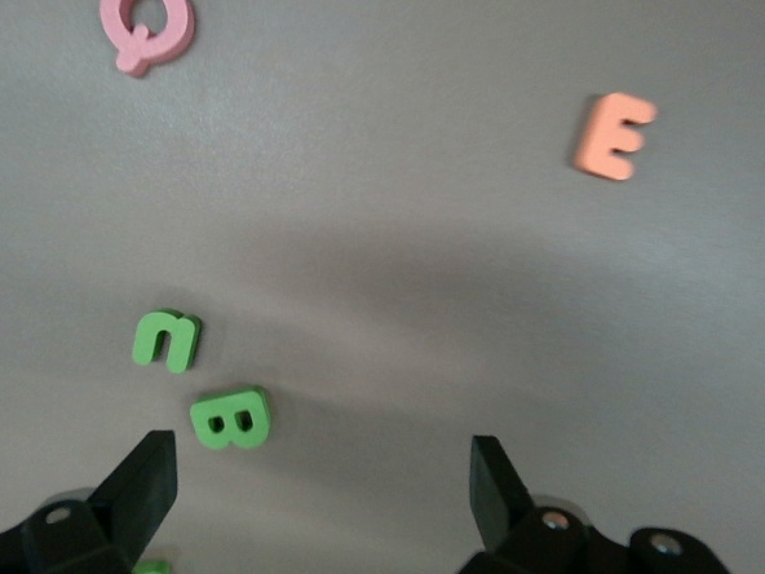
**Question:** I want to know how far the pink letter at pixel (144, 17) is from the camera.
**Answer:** approximately 19.7 centimeters

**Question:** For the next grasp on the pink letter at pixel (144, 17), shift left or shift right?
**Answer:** left

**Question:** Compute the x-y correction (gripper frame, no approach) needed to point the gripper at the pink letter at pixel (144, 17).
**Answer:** 7.4 centimeters to the left and 15.9 centimeters up

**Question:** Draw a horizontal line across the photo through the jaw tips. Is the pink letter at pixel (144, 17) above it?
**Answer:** yes

